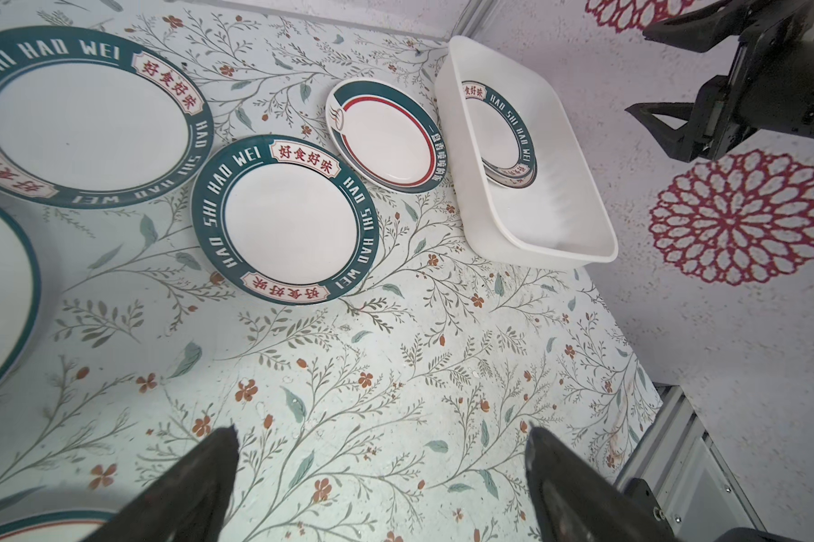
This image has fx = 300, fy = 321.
In the image, the teal-rimmed plate at (386,137) is, relative to the lettered plate at (92,120), on the right.
Pushing the teal-rimmed plate at (386,137) to the lettered plate at (92,120) moves it, in depth from the camera, closer
best vertical move in the frame to get away from the teal-rimmed plate at (386,137): down
